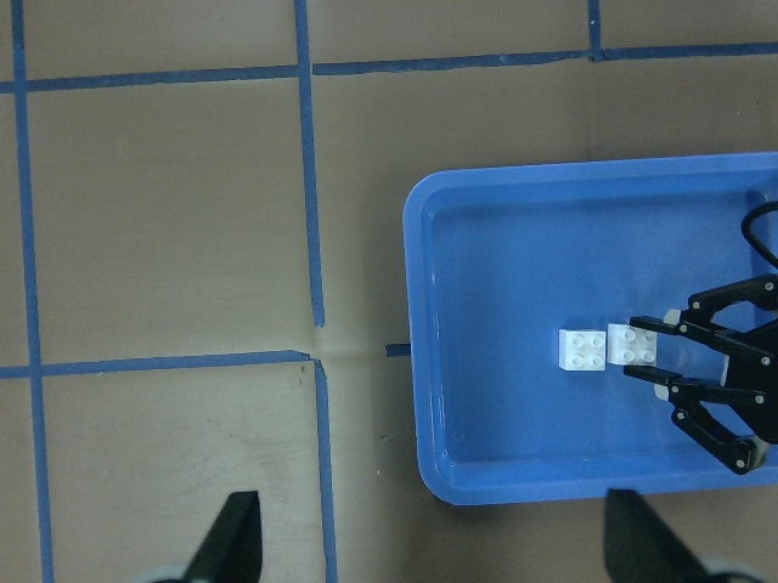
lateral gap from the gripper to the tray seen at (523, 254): right by 9.8 centimeters
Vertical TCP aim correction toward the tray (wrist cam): up
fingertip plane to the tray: 32.1 centimeters
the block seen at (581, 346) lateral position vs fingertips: right by 14.1 centimeters
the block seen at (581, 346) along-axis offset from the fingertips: 29.4 centimeters
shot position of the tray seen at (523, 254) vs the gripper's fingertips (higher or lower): higher
